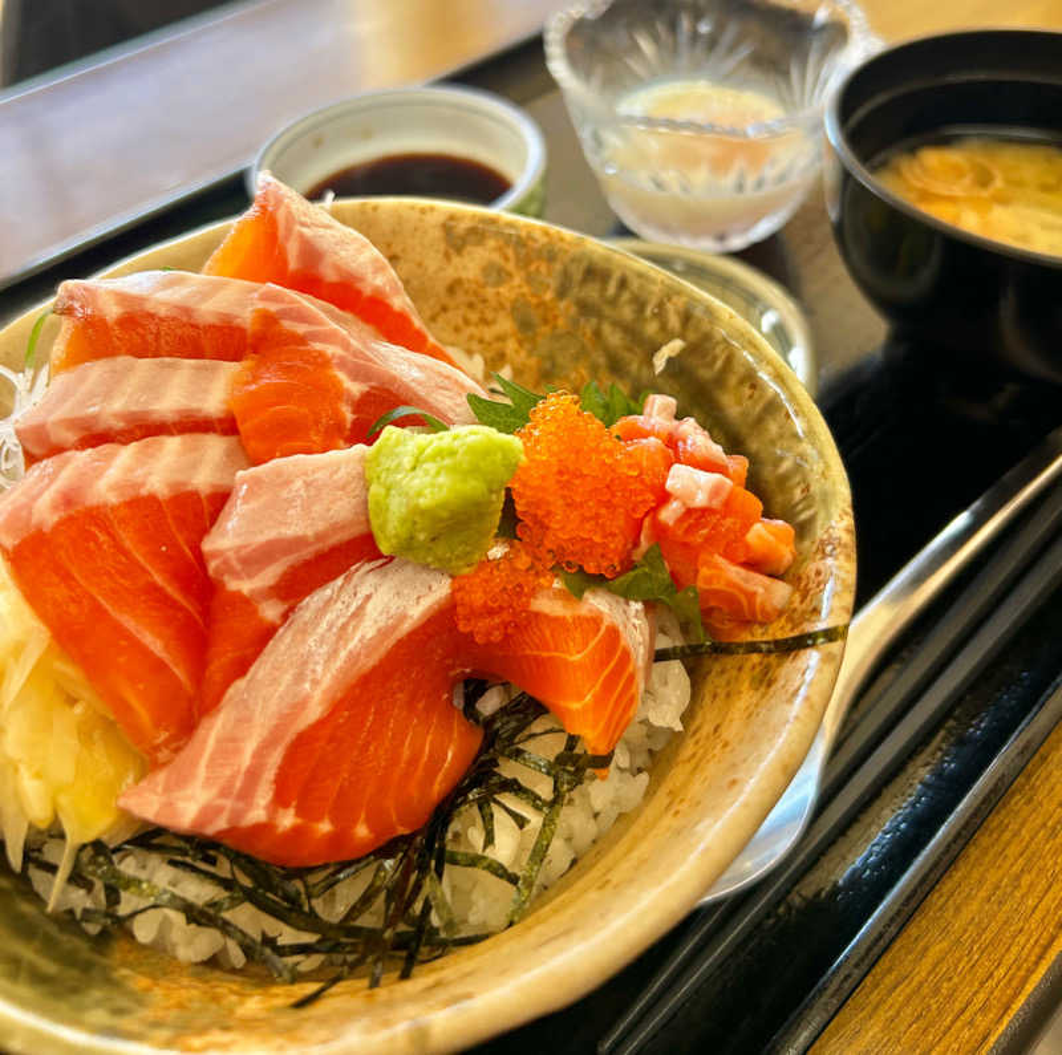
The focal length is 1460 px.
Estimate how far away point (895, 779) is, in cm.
29.8
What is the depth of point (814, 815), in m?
0.288
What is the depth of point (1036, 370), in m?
0.338
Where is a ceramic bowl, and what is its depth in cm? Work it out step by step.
Pixel: (414, 136)
Endpoints: (266, 143), (544, 141)
Apparent span = √((544 - 266)² + (143 - 141)²) = 278 px
Real span ≈ 8.0 cm
Depth = focal length × real span / apparent span = 1460 × 8.0 / 278 = 42.0 cm
